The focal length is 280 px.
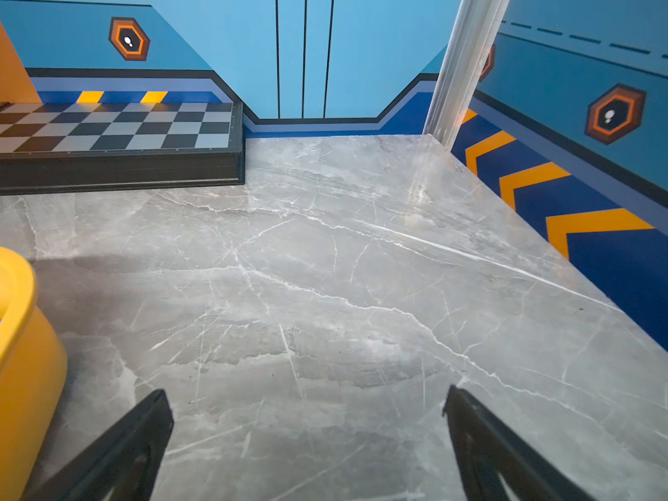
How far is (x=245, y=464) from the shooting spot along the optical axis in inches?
5.77

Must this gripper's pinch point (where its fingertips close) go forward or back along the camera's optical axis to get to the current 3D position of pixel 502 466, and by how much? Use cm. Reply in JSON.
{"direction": "back", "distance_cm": 2.2}

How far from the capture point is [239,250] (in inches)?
9.86

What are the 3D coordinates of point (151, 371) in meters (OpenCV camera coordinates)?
(-0.116, 0.071, 0.170)

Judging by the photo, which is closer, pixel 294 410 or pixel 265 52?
pixel 294 410

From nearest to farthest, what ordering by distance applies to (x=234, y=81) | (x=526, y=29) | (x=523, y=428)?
1. (x=523, y=428)
2. (x=526, y=29)
3. (x=234, y=81)

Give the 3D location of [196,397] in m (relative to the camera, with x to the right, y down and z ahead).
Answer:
(-0.083, 0.082, 0.164)

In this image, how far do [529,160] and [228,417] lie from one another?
0.40m

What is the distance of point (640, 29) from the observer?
0.24 meters

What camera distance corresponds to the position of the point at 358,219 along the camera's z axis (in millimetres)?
304

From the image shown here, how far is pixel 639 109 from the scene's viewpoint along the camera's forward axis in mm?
251

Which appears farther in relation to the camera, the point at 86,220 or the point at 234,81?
the point at 234,81

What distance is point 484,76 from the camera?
0.41m

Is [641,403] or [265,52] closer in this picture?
[641,403]

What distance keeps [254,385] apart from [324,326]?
6.1 cm

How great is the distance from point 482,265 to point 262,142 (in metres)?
0.32

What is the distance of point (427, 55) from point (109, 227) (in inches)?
18.74

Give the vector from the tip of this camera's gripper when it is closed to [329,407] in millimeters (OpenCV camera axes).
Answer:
(4, 39, 76)

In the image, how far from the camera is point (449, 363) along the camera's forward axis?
0.20 meters

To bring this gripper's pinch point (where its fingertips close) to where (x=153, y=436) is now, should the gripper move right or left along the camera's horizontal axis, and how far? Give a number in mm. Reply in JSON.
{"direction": "left", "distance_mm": 48}

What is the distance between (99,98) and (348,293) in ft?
1.41

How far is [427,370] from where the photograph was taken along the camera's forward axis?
19.8cm

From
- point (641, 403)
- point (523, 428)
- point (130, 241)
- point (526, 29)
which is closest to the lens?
point (523, 428)

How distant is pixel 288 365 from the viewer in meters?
0.18

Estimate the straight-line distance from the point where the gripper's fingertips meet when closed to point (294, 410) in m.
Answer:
0.08

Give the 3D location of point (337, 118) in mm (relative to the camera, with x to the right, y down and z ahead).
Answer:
(4, -203, 463)

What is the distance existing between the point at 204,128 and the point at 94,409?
294mm
